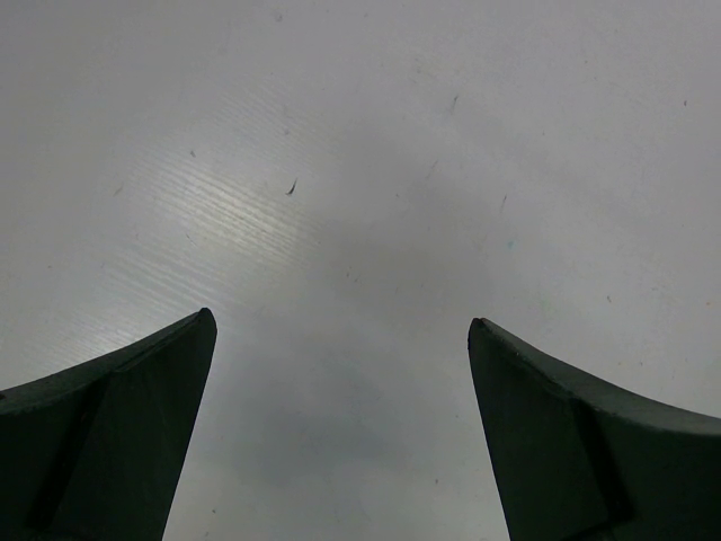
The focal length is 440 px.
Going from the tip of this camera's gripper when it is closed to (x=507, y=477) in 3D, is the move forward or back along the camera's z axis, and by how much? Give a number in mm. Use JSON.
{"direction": "back", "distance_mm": 37}

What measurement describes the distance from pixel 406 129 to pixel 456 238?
91mm

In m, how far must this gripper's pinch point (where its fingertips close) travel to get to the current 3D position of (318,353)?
0.171

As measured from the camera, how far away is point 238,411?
301 mm

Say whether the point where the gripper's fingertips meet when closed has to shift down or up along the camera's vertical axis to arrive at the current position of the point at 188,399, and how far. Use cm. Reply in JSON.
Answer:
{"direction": "down", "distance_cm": 1.9}

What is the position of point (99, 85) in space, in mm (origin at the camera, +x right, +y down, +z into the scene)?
(-169, -123, 284)

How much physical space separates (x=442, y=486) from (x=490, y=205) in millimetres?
219

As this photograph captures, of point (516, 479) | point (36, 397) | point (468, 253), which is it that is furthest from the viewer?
point (468, 253)

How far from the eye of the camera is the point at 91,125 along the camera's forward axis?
28.2cm

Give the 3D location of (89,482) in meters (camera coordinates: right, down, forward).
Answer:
(-0.050, 0.039, 0.082)

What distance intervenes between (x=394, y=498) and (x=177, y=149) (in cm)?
29.3

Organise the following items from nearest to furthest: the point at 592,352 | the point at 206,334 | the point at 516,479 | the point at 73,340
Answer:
the point at 516,479, the point at 206,334, the point at 73,340, the point at 592,352

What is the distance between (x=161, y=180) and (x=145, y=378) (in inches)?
8.81

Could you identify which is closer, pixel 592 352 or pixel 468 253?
pixel 468 253

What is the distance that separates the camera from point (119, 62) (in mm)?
287

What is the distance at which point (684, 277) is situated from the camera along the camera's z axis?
38.8 centimetres

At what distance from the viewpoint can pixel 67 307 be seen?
278 mm

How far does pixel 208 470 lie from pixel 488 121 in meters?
0.328

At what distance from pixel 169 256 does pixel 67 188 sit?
0.075 meters

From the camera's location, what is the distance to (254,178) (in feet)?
1.001

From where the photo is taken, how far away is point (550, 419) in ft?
0.286

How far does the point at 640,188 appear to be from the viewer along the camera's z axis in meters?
0.377

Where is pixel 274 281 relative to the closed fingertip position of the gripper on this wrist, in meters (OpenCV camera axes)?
(-0.053, -0.012, 0.158)

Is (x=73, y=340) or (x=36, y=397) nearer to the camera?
(x=36, y=397)

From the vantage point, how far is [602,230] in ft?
1.208

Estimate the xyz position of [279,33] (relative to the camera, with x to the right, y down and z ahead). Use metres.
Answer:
(-0.056, -0.170, 0.310)

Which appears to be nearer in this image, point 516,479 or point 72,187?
point 516,479
